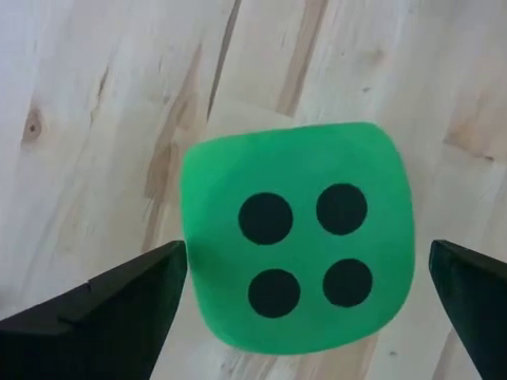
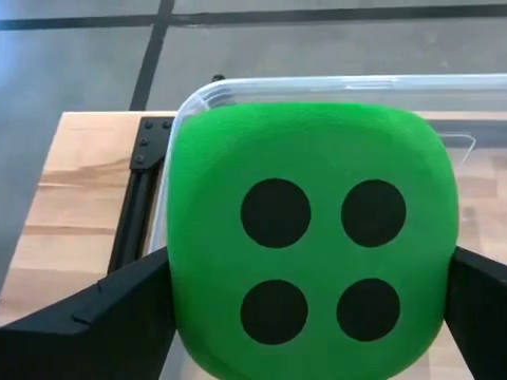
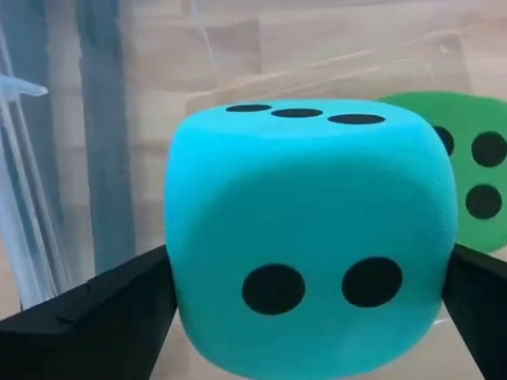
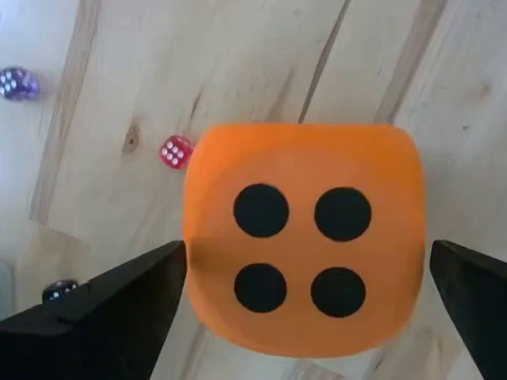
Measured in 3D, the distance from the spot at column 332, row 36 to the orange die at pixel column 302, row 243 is 112 mm.
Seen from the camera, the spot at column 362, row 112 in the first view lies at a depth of 185 mm.
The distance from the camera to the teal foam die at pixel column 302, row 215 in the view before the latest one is 80 mm.
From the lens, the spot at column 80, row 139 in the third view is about 260 mm away.
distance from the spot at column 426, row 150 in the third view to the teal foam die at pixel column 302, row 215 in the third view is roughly 34 mm
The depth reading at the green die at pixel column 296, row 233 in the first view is 105 mm.
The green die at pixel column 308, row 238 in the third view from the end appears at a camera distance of 83 mm.
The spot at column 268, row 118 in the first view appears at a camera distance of 184 mm.
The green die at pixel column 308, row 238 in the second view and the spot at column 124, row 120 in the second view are 359 mm apart.
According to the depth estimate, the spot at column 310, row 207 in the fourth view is 107 mm from the camera.
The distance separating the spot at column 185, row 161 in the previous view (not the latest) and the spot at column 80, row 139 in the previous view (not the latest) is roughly 209 mm.
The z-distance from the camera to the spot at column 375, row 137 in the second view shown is 81 mm.
